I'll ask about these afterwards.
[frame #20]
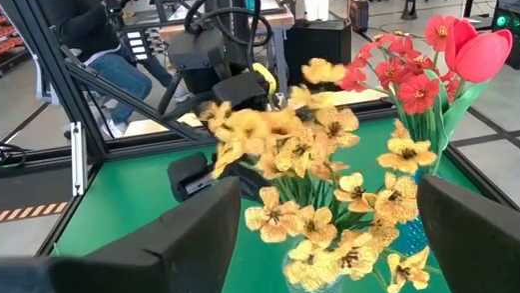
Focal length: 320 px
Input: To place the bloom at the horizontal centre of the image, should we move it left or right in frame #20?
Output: left
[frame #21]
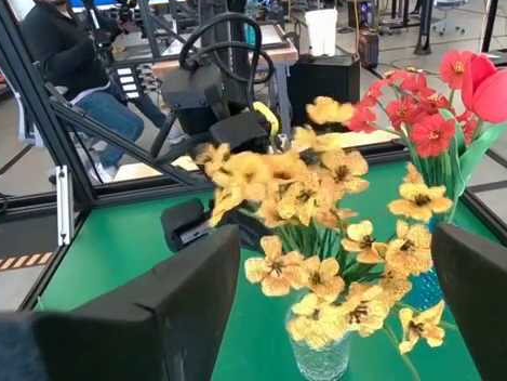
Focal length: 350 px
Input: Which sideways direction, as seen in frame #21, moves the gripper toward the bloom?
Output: right
